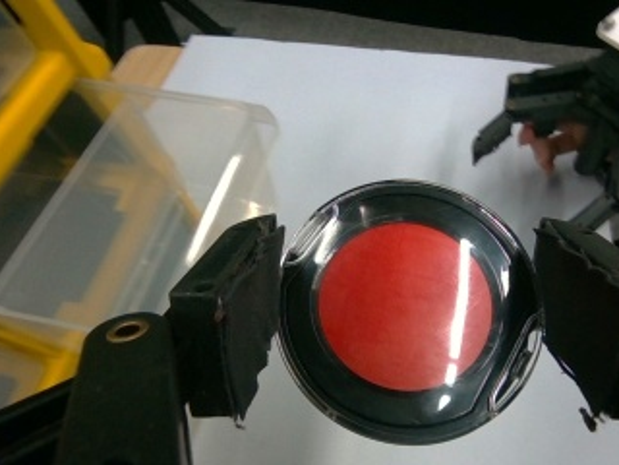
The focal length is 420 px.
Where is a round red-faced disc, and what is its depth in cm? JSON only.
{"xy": [409, 309], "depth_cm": 8.4}
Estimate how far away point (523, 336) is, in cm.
8.4
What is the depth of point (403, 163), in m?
0.43
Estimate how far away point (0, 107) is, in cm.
17.8
